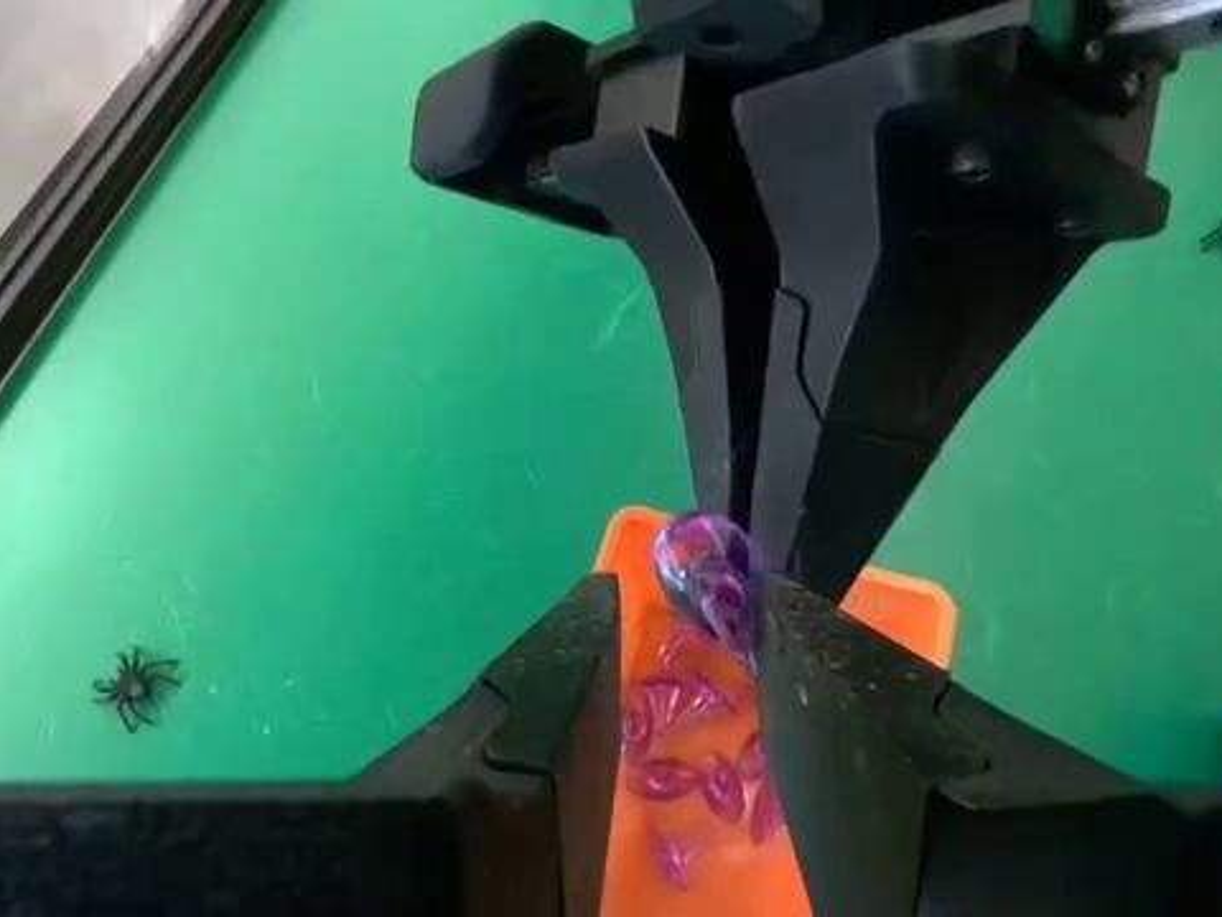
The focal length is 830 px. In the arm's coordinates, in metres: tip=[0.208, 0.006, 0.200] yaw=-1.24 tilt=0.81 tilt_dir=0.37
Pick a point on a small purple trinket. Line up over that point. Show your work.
Small purple trinket: at (701, 566)
Where the gripper would land: (670, 773)
Error right in the picture ≈ 0.002 m
Error up in the picture ≈ 0.009 m
Picture right, in the arm's axes = (cos(yaw), sin(yaw)) = (cos(-1.24), sin(-1.24)) = (0.325, -0.946)
Picture up, in the arm's axes = (-sin(yaw), cos(yaw)) = (0.946, 0.325)
Move = error right · picture right + error up · picture up = 0.002 · (0.325, -0.946) + 0.009 · (0.946, 0.325) = (0.009, 0.001) m
New position = tip + move = (0.208, 0.006) + (0.009, 0.001) = (0.217, 0.007) m
Length of the move = √(0.009² + 0.001²) = 0.009 m
Lined up already (within 0.02 m)? 0.009 < 0.02, so yes
